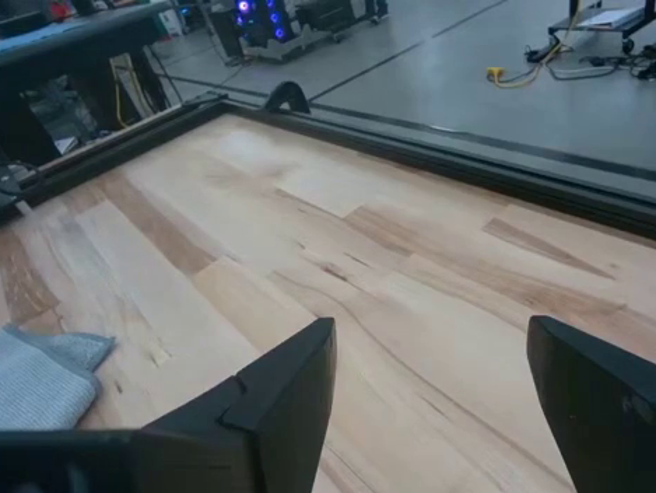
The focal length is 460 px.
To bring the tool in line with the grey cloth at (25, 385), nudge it left.
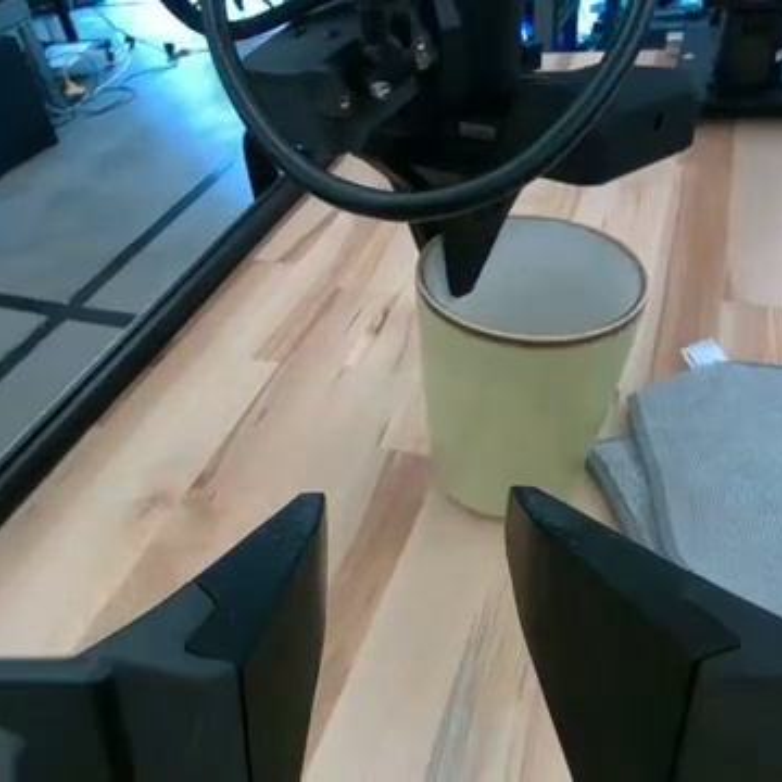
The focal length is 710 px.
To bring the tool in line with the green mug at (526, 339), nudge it right.
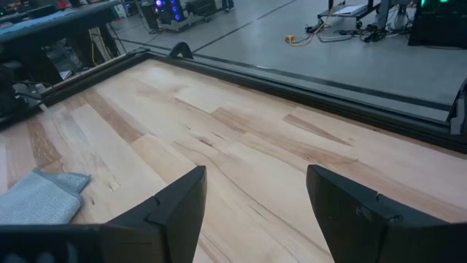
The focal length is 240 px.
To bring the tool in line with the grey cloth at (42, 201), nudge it left.
